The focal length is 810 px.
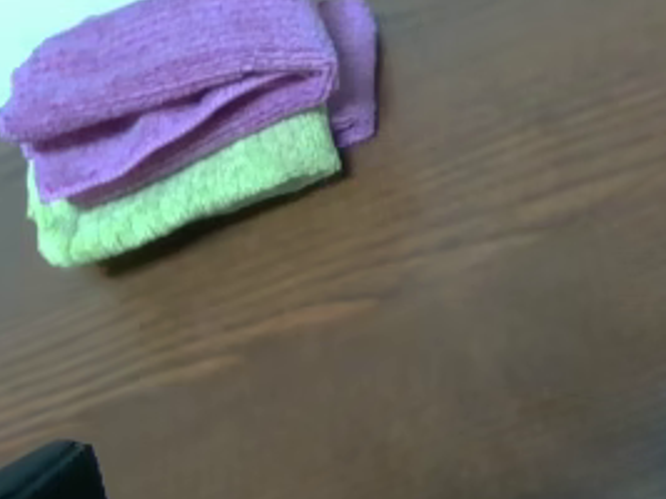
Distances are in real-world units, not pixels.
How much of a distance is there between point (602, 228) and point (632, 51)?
116 millimetres

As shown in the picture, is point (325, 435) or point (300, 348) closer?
point (325, 435)

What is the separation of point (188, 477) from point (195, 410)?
3.0cm

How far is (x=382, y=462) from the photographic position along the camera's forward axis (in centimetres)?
28.1

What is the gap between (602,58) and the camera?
0.378 m

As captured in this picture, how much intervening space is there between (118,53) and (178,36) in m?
0.030

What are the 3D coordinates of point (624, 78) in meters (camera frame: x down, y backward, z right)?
(-0.080, -0.360, 0.136)

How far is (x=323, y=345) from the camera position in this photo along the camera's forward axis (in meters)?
0.332

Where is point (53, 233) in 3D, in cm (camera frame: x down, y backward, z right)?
(-0.8, -39.5, -12.5)

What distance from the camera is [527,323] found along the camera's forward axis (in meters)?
0.292

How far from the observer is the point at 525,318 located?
293 millimetres

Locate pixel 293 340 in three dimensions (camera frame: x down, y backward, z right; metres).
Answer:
(0.037, -0.341, -0.015)

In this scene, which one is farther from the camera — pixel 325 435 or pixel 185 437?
pixel 185 437

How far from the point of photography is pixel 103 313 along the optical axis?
415 mm

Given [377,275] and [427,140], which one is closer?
[377,275]

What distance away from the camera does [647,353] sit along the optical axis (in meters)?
0.260

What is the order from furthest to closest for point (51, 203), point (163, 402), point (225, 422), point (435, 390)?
point (51, 203), point (163, 402), point (225, 422), point (435, 390)

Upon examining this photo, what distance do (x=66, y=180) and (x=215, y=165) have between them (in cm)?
6.6

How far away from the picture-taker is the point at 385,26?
19.41 inches

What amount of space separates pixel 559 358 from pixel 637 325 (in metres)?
0.029

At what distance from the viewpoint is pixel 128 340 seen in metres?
0.391

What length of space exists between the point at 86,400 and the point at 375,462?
151mm

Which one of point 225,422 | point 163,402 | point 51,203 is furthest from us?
point 51,203
